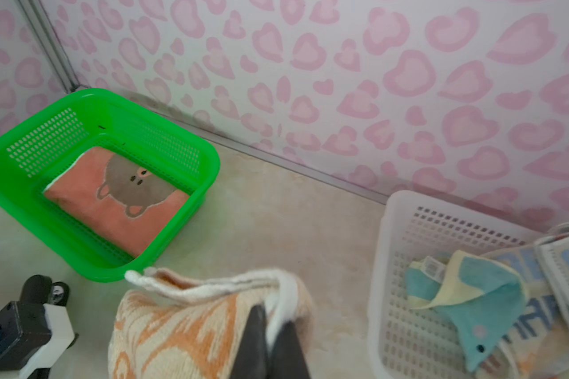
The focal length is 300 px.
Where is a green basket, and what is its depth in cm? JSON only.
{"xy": [93, 119], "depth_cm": 64.3}
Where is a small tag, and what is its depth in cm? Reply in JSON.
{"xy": [434, 268], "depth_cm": 44.3}
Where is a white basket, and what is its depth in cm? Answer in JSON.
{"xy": [413, 344], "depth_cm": 43.1}
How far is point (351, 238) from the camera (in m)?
0.537
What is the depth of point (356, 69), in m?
0.473
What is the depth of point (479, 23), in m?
0.371
